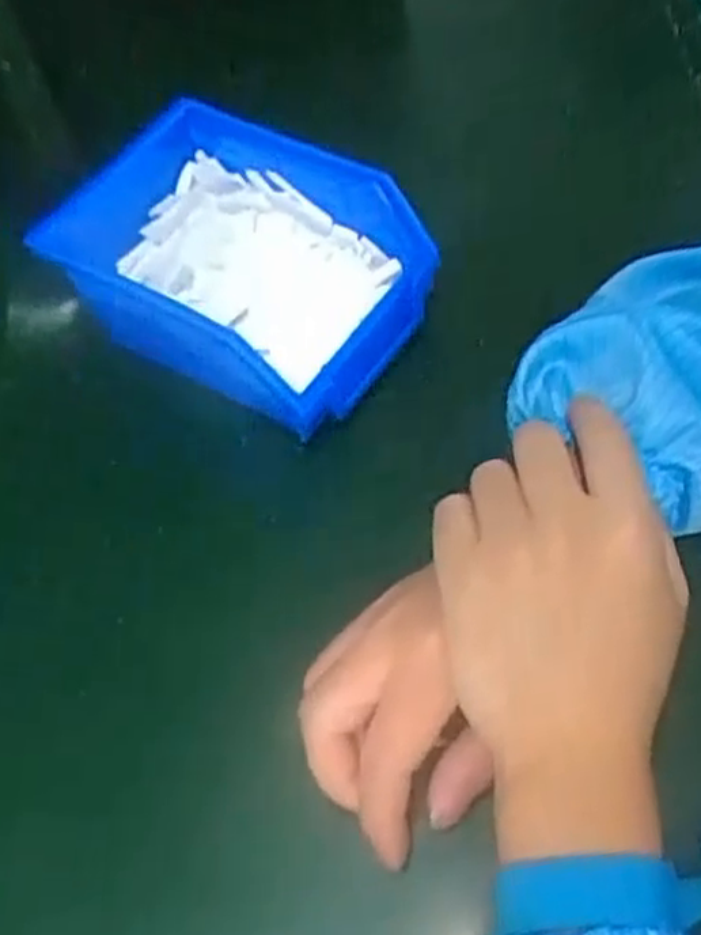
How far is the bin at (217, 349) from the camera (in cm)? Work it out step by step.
Endpoints: (93, 175), (409, 340)
Actual span ≈ 16.0 cm
Span in pixels = sqrt((409 - 93)^2 + (340 - 175)^2) = 356 px
Focal length ≈ 990 px
Depth = focal length * actual span / span in pixels = 990 * 16.0 / 356 = 44.5 cm
